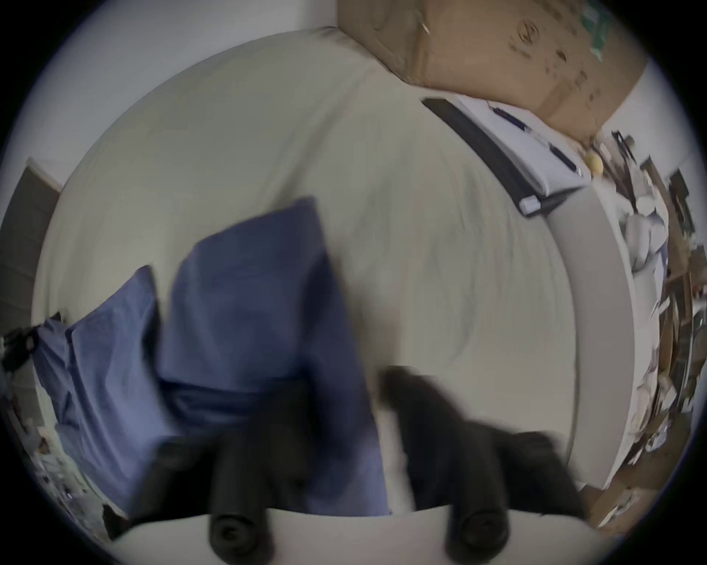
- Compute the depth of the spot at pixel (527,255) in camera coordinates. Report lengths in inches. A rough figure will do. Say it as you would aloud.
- Five inches.
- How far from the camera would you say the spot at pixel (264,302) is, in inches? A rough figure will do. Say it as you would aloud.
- Four inches.
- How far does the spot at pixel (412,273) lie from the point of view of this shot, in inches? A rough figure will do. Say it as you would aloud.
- Four inches.
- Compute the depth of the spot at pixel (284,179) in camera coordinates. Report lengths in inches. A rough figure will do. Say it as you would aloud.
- Five inches.
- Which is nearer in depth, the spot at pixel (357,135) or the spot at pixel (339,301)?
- The spot at pixel (339,301).
